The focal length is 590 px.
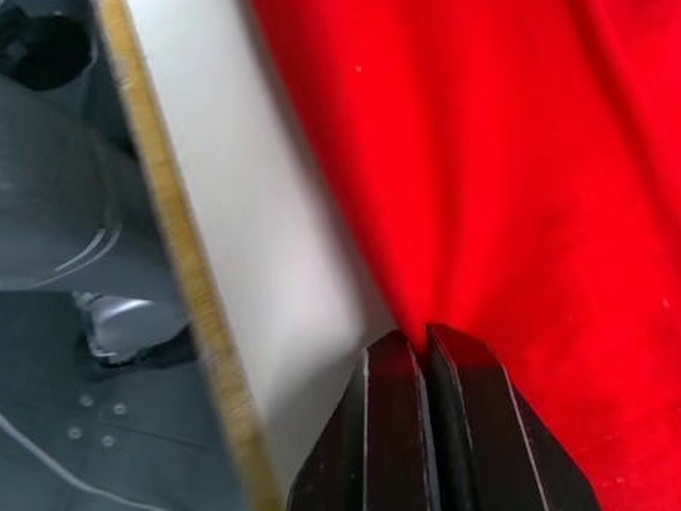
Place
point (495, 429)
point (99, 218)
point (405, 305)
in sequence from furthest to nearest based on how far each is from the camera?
point (99, 218)
point (405, 305)
point (495, 429)

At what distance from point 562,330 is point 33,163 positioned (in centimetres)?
26.3

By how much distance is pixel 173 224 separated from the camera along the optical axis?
10.5 centimetres

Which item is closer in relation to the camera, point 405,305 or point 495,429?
point 495,429

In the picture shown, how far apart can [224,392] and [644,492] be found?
0.222 ft

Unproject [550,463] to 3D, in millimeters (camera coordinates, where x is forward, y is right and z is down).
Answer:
(63, 23, 23)

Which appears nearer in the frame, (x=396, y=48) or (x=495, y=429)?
(x=495, y=429)

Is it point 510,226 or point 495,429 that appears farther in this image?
point 510,226

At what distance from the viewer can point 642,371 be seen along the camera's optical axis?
0.308 feet

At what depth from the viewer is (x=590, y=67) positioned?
0.372 feet

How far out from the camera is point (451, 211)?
4.05 inches

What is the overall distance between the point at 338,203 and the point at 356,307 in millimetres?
19

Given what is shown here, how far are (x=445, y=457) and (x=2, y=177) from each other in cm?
26.4

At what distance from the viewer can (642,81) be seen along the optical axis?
4.45 inches

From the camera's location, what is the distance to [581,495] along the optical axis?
6.0 centimetres

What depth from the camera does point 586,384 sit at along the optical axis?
92 mm

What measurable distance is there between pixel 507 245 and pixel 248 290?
4.5 cm

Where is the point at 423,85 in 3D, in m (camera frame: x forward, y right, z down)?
(0.110, 0.016, -0.031)

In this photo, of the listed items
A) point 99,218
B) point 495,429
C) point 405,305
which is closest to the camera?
point 495,429

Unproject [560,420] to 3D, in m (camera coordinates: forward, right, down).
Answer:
(0.091, 0.036, 0.027)

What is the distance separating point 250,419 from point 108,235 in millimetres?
269

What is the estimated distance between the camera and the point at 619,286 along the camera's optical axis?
9.9cm

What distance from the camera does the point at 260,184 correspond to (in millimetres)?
109
